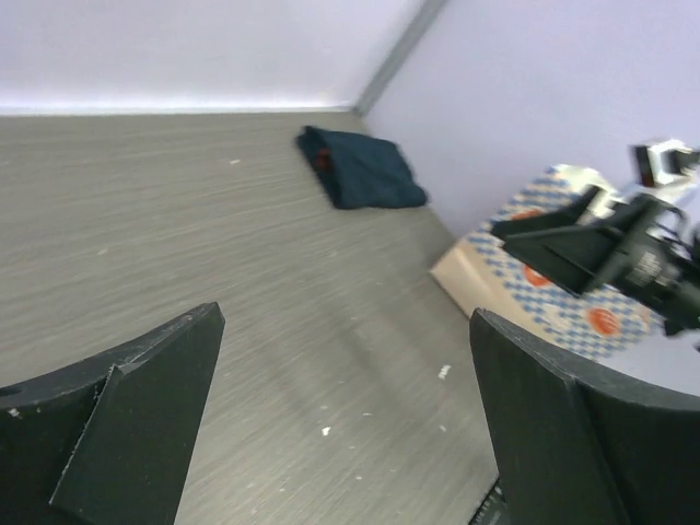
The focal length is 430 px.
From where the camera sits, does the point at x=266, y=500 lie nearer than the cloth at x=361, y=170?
yes
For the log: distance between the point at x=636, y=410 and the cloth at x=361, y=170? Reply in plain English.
The 3D distance between the point at x=636, y=410 and the cloth at x=361, y=170 comes to 0.757m.
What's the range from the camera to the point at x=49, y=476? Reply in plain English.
The point at x=49, y=476 has a depth from the camera of 0.065m.
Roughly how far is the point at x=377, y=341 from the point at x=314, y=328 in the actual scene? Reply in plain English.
Between the point at x=377, y=341 and the point at x=314, y=328, the distance is 0.102m.
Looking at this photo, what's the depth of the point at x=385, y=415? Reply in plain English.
The camera is separated from the point at x=385, y=415 by 0.550m.
